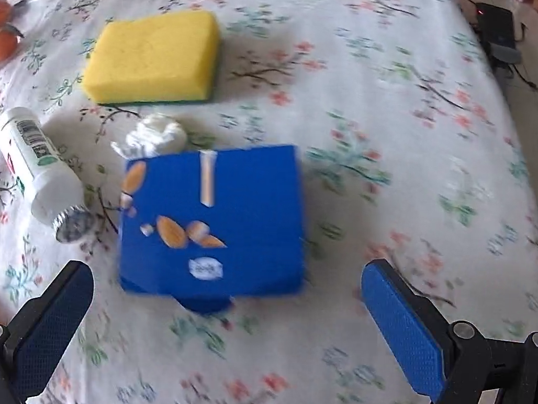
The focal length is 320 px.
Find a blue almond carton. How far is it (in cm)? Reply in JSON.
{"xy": [210, 231], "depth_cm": 14.4}
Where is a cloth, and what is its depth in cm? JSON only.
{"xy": [352, 58], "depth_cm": 19.2}
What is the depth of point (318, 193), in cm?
16.5
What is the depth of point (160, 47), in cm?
18.7
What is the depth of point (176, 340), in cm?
14.8
